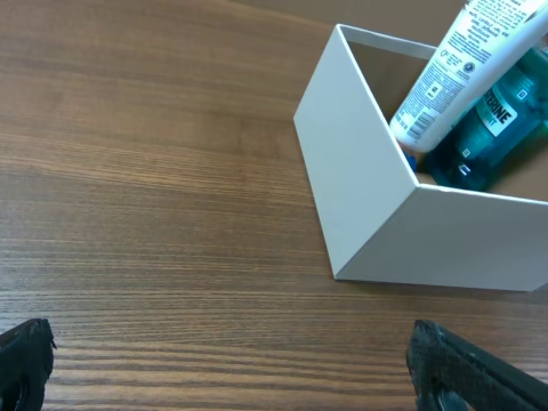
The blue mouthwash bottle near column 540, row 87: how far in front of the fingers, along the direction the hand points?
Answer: 21.9cm.
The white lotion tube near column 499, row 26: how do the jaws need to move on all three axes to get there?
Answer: 19.7cm right, then 7.2cm up, then 23.2cm forward.
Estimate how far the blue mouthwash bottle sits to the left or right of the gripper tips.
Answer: 23.3cm right.
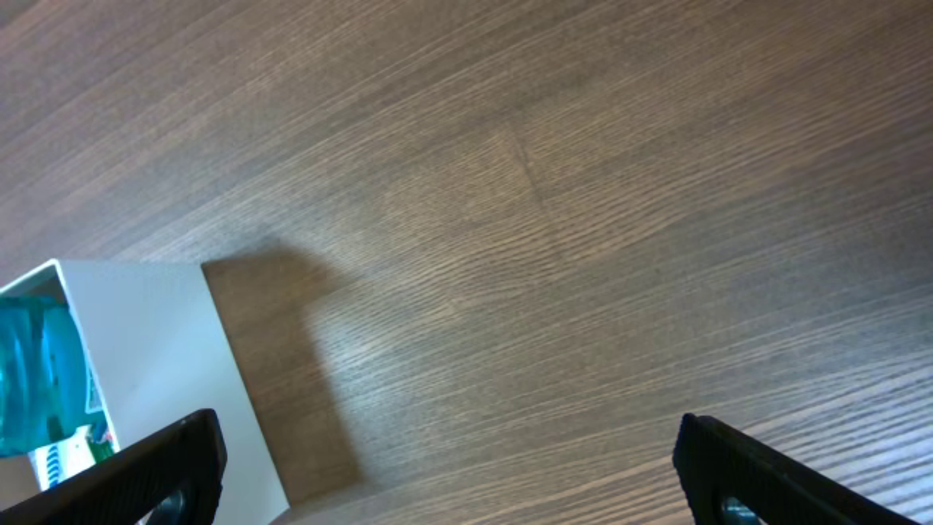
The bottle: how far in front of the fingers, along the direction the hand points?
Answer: 11.0cm.
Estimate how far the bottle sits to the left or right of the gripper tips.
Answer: 20.4cm left.
